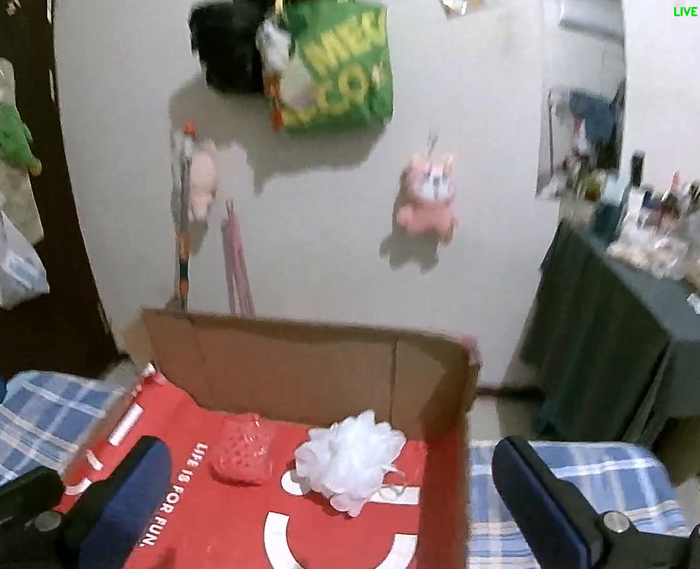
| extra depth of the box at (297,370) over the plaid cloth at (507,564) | 12.9 centimeters. |
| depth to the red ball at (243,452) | 32.3 centimeters. |
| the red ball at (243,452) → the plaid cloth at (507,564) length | 26.3 centimeters. |
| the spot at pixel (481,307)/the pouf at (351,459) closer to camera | The pouf at (351,459). |
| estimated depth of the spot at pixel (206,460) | 36.5 centimeters. |
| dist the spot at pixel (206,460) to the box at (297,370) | 14.3 centimeters. |
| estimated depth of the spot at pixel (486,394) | 144.3 centimeters. |
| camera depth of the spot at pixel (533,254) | 117.6 centimeters. |
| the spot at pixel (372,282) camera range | 130.9 centimeters. |
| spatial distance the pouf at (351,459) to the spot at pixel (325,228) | 100.2 centimeters. |
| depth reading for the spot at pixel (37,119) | 104.5 centimeters. |
